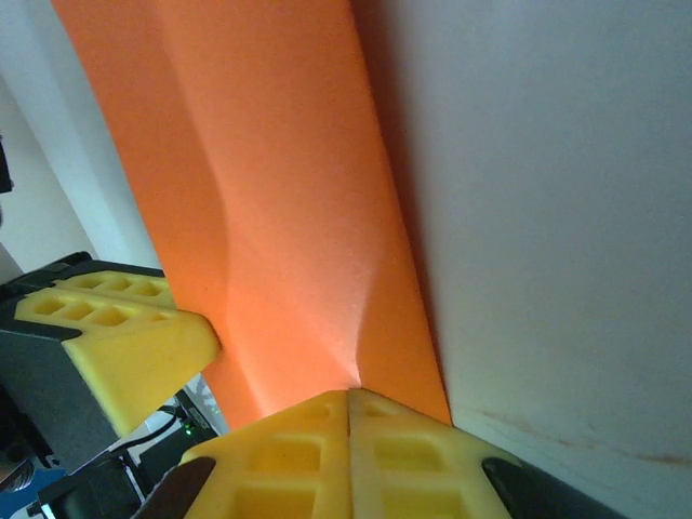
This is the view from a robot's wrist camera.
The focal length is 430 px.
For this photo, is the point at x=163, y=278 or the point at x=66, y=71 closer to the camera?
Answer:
The point at x=163, y=278, it seems.
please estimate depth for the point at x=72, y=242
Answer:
Maybe 59.5 centimeters.
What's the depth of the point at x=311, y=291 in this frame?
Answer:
Approximately 8.6 centimeters.
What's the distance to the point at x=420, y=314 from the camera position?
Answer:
About 6.5 centimeters from the camera.
